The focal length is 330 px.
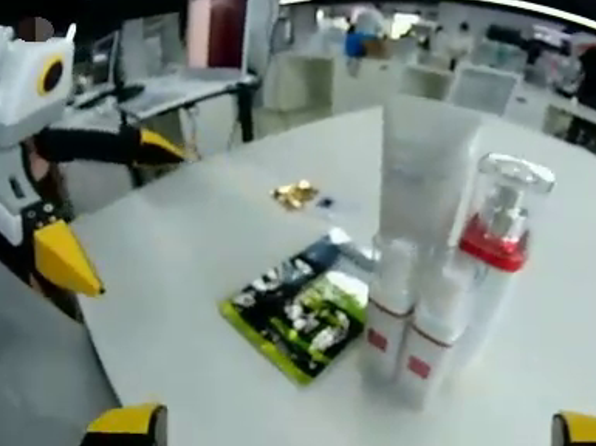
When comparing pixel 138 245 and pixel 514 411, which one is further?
pixel 138 245

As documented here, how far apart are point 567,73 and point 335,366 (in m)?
3.925

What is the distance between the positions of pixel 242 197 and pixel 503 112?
189.3 cm

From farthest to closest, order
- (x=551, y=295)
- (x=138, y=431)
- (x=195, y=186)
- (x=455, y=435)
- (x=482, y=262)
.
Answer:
1. (x=195, y=186)
2. (x=551, y=295)
3. (x=455, y=435)
4. (x=482, y=262)
5. (x=138, y=431)

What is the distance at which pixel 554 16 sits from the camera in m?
2.462

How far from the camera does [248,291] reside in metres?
0.307

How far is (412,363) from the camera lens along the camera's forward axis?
171 millimetres

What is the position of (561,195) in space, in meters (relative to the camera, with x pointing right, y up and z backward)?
(0.466, 0.065, -0.451)

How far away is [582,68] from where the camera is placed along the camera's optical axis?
2.174 metres

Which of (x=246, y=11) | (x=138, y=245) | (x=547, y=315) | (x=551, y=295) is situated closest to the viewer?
(x=547, y=315)

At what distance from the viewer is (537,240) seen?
1.136ft

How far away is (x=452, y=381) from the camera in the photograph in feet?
0.677

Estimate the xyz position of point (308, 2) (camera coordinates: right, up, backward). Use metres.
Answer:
(-0.012, 3.294, -4.091)

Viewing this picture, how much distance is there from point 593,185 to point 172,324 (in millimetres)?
812

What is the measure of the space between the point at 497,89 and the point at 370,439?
1.973 metres

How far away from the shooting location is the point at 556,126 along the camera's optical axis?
2.262 metres

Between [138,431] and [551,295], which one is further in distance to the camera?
[551,295]

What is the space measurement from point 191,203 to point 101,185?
152.8cm

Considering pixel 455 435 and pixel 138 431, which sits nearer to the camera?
pixel 138 431

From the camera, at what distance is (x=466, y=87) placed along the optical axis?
5.019 ft

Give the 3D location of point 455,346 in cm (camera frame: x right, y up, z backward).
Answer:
(8.3, -6.5, -15.1)

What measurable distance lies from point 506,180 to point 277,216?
322 mm

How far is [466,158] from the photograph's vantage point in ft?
0.482
